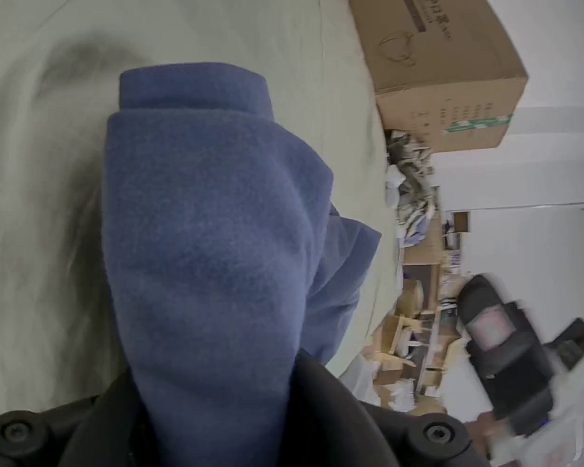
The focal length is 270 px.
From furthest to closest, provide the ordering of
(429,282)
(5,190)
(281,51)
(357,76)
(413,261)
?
(429,282)
(413,261)
(357,76)
(281,51)
(5,190)

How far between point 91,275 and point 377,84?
82.2 centimetres

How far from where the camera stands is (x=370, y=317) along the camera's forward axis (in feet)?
1.720

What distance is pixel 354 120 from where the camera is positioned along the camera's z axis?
42.8cm

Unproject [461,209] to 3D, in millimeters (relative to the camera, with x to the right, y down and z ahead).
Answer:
(1812, -208, 2515)

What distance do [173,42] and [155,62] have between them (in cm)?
2.0

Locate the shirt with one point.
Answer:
(203, 216)

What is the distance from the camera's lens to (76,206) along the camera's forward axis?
0.075 m

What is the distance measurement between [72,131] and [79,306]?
6.8cm

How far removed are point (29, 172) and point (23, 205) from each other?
1.2cm

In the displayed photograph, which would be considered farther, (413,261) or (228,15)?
(413,261)

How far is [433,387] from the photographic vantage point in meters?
2.663

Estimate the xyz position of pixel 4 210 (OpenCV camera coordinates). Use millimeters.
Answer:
(-90, -5, 50)

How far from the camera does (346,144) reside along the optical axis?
37.0 centimetres

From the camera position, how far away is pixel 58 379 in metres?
0.065

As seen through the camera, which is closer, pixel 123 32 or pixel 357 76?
pixel 123 32

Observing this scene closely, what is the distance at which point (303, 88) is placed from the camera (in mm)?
247

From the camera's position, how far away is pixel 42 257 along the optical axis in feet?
0.208
